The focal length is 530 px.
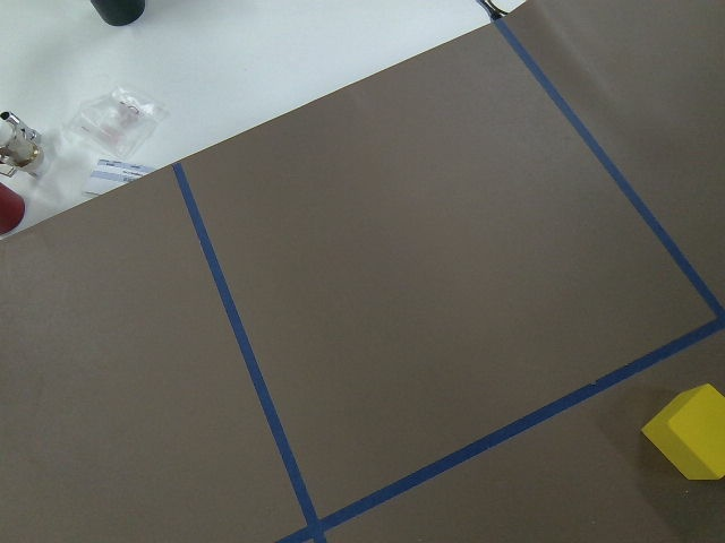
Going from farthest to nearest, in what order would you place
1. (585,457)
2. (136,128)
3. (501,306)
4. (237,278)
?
(136,128), (237,278), (501,306), (585,457)

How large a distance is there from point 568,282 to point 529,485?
0.185 m

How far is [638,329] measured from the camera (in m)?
0.471

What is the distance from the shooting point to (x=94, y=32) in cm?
75.8

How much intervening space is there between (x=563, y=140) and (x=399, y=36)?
0.964 ft

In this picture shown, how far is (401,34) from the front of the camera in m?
0.712

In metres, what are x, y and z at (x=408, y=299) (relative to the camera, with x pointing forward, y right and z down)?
(0.501, 0.044, 0.024)

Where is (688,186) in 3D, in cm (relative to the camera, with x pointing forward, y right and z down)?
(51.4, 31.9, -8.6)

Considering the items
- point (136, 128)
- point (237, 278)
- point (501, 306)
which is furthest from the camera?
point (136, 128)

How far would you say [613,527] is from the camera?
42.0 cm

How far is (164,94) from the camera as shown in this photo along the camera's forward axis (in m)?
0.714

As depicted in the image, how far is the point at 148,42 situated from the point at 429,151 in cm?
46.4

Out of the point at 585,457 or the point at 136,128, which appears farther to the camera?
the point at 136,128

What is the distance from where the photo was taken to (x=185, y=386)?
0.492m

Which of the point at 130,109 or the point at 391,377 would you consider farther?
the point at 130,109

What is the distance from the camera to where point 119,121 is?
0.705m

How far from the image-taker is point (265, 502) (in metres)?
0.451

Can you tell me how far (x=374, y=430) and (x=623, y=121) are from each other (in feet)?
1.322

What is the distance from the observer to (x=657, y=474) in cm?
43.0

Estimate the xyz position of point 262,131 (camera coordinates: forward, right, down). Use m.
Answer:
(0.582, -0.111, -0.157)

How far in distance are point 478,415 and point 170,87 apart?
58.4 cm

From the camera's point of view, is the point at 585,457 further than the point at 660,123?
No

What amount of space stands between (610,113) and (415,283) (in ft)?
0.908
